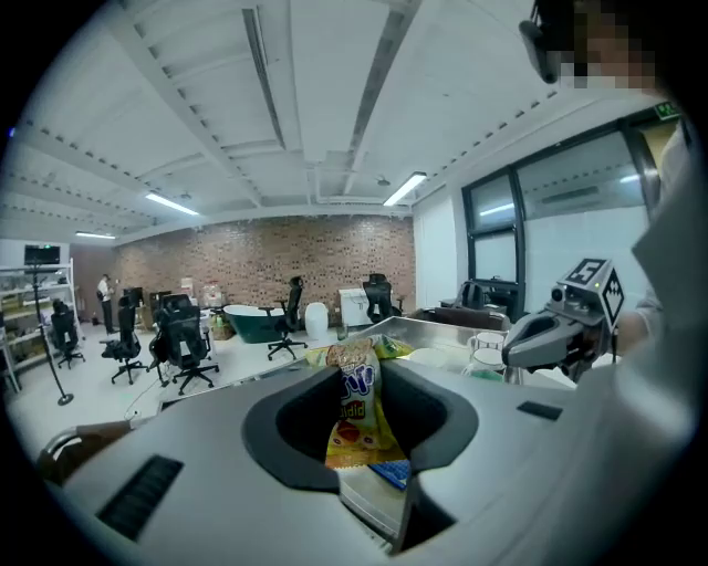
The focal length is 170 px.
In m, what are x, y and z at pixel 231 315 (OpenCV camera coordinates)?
(-2.072, 0.596, 2.378)

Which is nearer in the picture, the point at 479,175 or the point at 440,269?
the point at 479,175

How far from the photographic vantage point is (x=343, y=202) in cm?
316.6

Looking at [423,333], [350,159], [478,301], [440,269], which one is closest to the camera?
[423,333]

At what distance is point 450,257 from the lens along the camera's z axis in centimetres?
261.1

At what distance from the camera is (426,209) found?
313.1 centimetres

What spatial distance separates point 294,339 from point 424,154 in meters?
3.641

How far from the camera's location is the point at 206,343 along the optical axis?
1552mm

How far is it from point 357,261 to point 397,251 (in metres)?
0.947

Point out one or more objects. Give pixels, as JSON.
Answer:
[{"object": "yellow snack packet", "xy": [356, 411]}]

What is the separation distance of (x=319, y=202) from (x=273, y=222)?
0.996m

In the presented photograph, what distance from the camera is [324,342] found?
9.044 ft

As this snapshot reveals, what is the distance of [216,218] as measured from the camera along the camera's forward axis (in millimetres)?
2641

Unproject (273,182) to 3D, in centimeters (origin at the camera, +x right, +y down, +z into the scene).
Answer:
(-142.0, -167.4, 247.3)

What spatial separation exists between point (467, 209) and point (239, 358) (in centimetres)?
440.6

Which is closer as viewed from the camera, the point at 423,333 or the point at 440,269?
the point at 423,333

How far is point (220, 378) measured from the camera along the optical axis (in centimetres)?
160.2

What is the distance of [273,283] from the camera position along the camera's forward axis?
10.225 feet
